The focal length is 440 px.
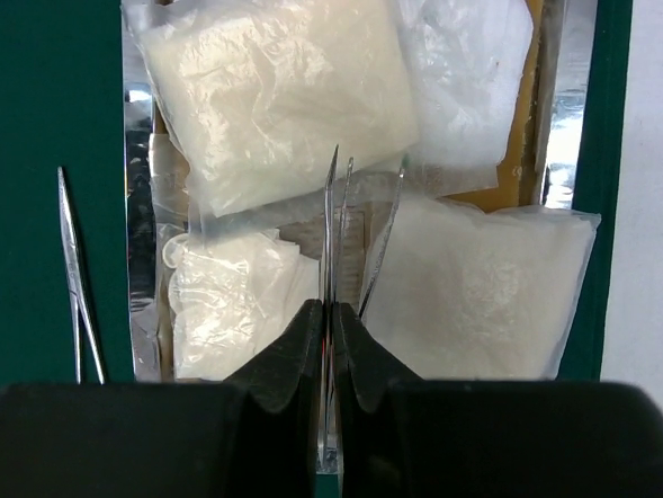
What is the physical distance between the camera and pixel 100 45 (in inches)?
7.35

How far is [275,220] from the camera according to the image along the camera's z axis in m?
0.191

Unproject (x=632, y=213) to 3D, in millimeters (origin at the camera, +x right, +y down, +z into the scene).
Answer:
(142, -17, 209)

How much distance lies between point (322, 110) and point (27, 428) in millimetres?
152

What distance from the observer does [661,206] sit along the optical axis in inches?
8.21

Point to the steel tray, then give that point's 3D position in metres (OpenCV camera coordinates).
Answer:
(137,239), at (-0.082, -0.004, 0.187)

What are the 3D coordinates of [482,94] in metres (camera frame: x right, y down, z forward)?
(0.059, -0.061, 0.173)

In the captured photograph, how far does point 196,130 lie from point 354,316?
9.4cm

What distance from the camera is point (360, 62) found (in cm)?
16.3

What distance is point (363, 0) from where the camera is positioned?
0.517 feet

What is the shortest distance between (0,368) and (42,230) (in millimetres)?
73

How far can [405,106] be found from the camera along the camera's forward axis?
0.559 feet

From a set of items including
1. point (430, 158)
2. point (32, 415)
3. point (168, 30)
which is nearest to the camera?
point (32, 415)

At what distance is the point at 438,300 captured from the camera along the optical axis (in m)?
0.182

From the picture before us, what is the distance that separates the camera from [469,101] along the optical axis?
0.568ft

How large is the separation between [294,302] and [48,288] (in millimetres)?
116

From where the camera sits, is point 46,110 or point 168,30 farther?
point 46,110
